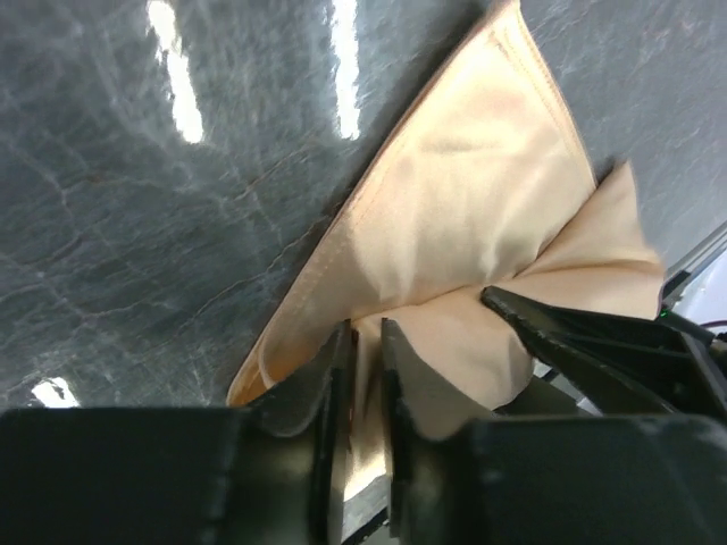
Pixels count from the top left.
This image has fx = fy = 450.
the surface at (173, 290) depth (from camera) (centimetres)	11
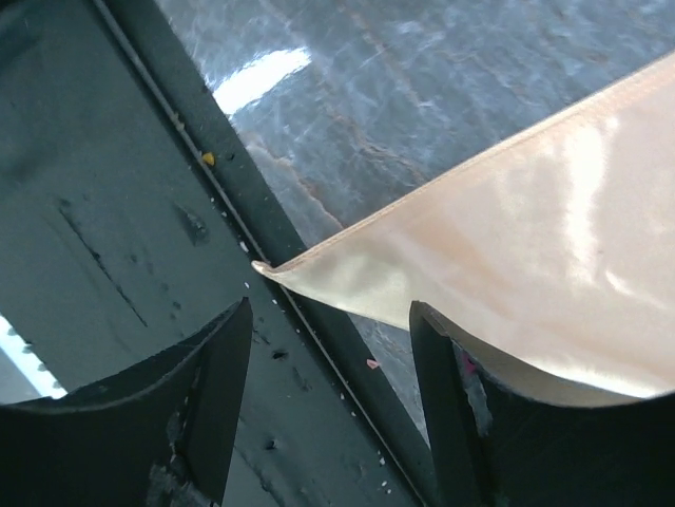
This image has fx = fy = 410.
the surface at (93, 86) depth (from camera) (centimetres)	17
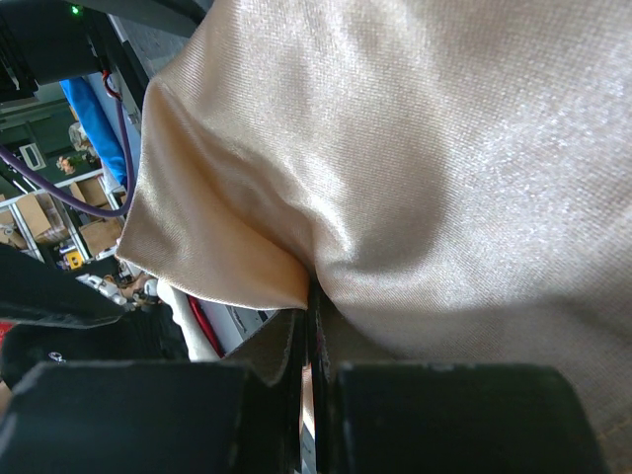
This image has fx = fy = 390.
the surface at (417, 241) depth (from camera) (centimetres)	8
